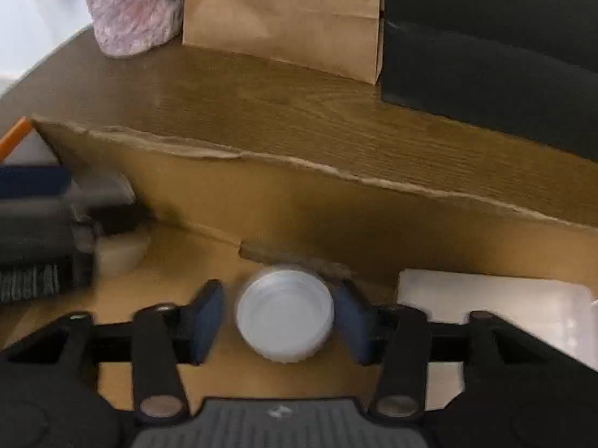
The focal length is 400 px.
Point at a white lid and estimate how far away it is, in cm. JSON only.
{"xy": [285, 310], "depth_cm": 14.2}
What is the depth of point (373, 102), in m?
0.284
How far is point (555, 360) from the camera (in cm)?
6.2
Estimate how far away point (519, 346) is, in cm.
7.3
